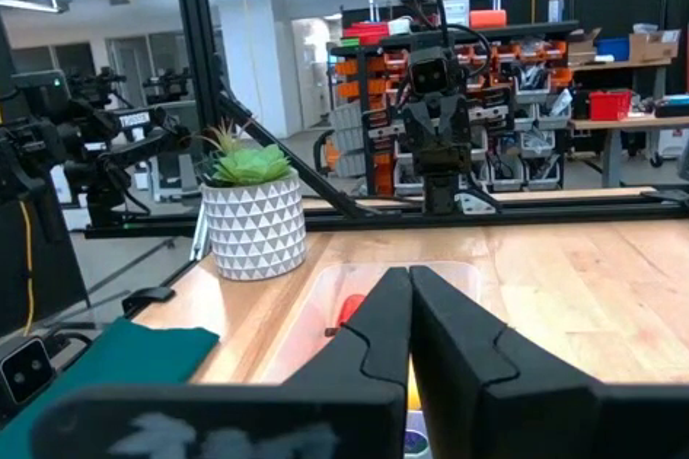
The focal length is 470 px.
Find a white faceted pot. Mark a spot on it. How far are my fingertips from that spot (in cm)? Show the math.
Where the fingertips would meet: pixel (406, 285), depth ≈ 10.9 cm
White faceted pot: pixel (252, 212), depth ≈ 59.9 cm
Forward = object depth - fingertip depth = 59.9 - 10.9 = 49.0 cm
Right of the fingertips ≈ -14.8 cm
Down from the fingertips ≈ -1.0 cm
Straight-line distance = sqrt(forward^2 + right^2 + down^2) = sqrt(49.0^2 + (-14.8)^2 + (-1.0)^2) = 51.2 cm
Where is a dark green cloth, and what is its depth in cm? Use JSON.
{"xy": [136, 356], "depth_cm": 44.4}
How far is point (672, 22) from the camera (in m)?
3.798
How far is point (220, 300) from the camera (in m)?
0.575
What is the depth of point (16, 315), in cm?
226.3
